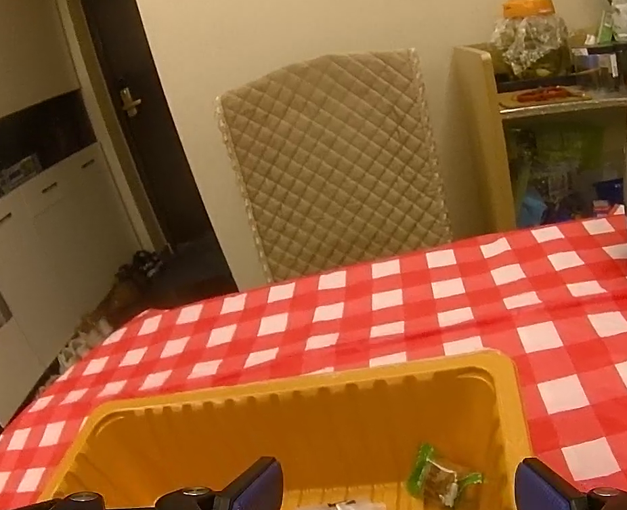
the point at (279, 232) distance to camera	1.1 meters
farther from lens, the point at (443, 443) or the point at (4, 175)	the point at (4, 175)
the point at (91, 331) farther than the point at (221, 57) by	1.2 meters
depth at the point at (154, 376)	0.5 meters
